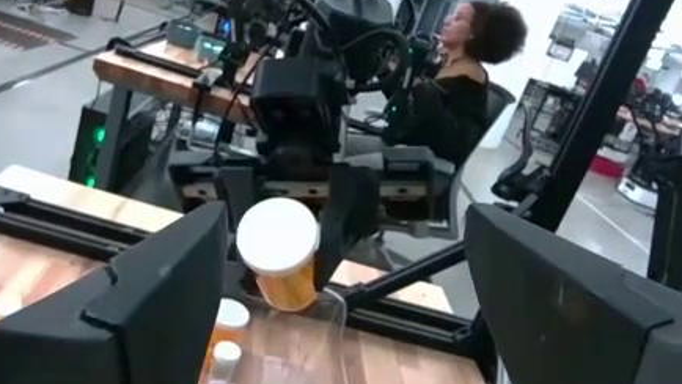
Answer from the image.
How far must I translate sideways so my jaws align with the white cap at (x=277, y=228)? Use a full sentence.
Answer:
With respect to the gripper tips, the lateral displacement of the white cap at (x=277, y=228) is 0.027 m left.
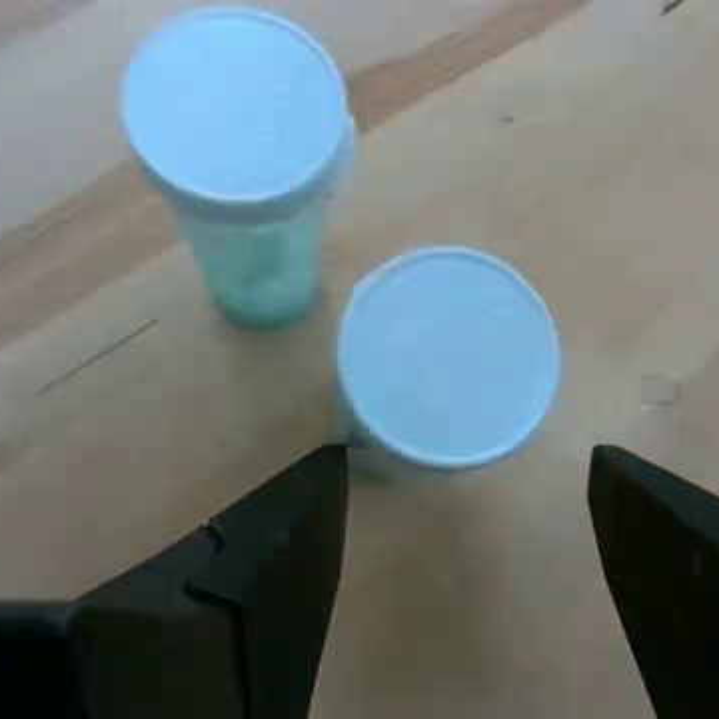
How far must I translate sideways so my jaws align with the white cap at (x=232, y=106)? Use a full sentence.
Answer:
With respect to the gripper tips, the lateral displacement of the white cap at (x=232, y=106) is 0.032 m left.
